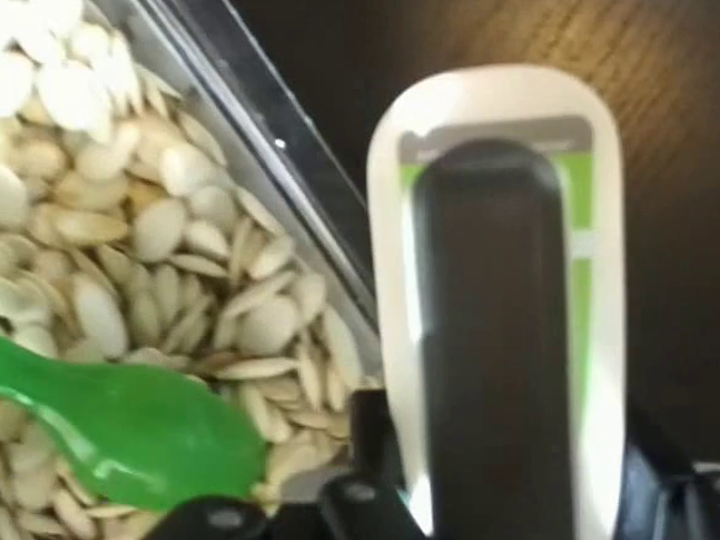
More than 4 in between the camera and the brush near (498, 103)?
yes

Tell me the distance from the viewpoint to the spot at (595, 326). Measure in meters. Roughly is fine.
Approximately 0.15 m.

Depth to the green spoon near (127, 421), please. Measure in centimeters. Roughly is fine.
Close to 20 cm.

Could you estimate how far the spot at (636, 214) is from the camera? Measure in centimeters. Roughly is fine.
28 cm.

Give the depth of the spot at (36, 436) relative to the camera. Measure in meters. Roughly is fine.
The camera is 0.21 m from the spot at (36, 436).

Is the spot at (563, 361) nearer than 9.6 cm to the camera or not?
no

